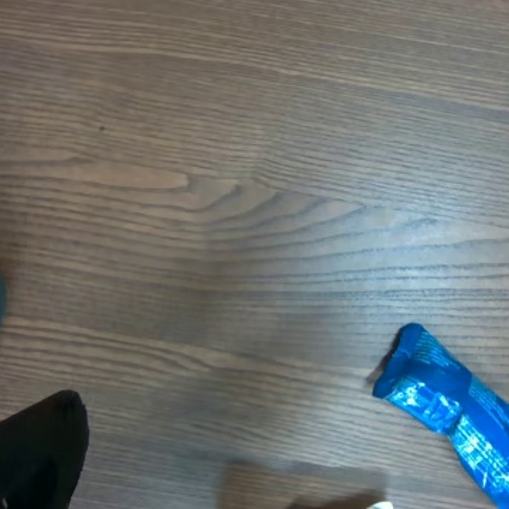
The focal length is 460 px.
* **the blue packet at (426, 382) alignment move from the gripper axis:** 0.069 m to the right, 0.139 m down
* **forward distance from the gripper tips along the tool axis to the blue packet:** 0.169 m
